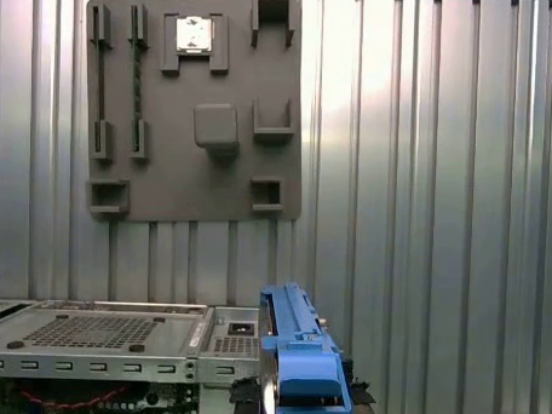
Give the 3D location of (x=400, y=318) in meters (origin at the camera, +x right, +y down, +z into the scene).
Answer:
(0.126, 0.114, 0.484)

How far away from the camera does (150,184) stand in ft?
1.53

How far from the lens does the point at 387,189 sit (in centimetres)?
48.5

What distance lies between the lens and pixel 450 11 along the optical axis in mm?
489

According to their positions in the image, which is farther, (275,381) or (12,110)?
(12,110)

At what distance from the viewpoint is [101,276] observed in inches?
18.43

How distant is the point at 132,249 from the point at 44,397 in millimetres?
184

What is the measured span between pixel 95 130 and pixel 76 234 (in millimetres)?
106

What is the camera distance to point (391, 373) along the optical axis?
48.3 centimetres

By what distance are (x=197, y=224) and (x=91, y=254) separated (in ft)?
0.36

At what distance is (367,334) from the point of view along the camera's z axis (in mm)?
482

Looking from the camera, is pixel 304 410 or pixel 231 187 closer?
pixel 304 410

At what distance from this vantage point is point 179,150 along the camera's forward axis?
1.531 ft

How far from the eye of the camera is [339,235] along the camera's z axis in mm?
481

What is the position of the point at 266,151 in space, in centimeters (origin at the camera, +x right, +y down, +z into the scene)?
(-0.9, -5.3, 47.1)

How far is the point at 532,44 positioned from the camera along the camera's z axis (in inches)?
19.47

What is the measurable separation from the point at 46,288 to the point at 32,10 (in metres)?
0.27

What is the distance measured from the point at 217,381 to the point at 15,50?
37.9cm

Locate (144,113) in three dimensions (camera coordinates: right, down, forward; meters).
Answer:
(-0.127, -0.091, 0.464)

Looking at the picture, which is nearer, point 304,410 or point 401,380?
point 304,410

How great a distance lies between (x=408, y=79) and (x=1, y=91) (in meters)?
0.40
